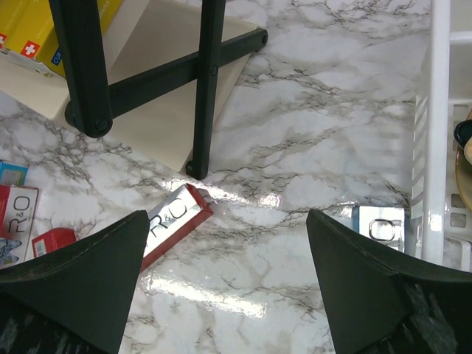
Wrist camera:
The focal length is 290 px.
Input: Where does the white plastic basket near x=435, y=147 sit laterally compared with the fingertips? Round it. Spell it out.
Output: right six inches
Input: how much do we shift the wrist sideways to center the fingers on the blue box near x=380, y=228
Round it. Spell it out.
Output: right six inches
Input: How far is the blue box near x=380, y=228 in front of your fingers, counting only the gripper's forward direction? Round it. Spell it out.
Output: three inches
